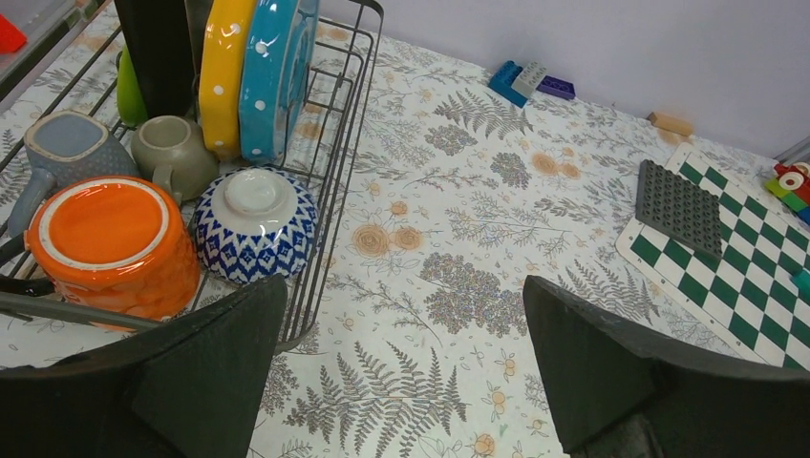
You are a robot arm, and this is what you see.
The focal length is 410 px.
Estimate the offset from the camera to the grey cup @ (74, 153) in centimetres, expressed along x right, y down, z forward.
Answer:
(-22.7, -5.5, 27.8)
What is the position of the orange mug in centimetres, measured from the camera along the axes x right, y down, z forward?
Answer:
(-19.0, 0.6, 25.8)
